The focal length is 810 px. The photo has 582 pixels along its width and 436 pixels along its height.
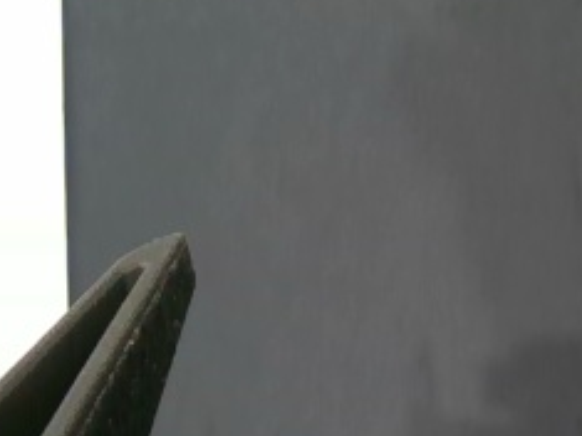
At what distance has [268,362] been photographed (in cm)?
43.7

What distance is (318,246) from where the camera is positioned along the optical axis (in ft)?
1.43

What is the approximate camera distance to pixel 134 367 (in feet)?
0.34

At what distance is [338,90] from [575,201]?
0.459ft

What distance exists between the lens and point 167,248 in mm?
123

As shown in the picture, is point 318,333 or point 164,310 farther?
point 318,333

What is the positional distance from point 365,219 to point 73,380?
33.5 cm

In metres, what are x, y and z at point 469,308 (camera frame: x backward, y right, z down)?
(-0.407, 0.093, 0.047)

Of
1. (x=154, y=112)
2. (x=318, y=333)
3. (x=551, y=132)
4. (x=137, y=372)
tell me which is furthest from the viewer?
(x=154, y=112)

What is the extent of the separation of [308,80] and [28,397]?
0.37 metres

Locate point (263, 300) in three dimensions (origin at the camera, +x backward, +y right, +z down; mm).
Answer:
(-442, -13, 45)

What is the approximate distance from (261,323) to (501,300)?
130 millimetres

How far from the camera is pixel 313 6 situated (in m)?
0.45

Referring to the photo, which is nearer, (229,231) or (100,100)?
(229,231)

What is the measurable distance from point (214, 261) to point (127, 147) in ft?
0.27

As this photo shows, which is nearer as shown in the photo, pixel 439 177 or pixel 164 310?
pixel 164 310

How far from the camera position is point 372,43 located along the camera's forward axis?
43.8 cm

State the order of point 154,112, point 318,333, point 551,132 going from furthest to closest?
point 154,112 → point 318,333 → point 551,132

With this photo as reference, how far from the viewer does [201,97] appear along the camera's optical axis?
0.47 m

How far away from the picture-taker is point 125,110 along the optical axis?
0.48 metres

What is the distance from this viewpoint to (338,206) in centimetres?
43.4

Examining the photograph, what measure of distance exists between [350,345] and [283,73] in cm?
15.2

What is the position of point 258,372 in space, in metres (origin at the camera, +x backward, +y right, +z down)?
(-0.438, -0.016, 0.084)
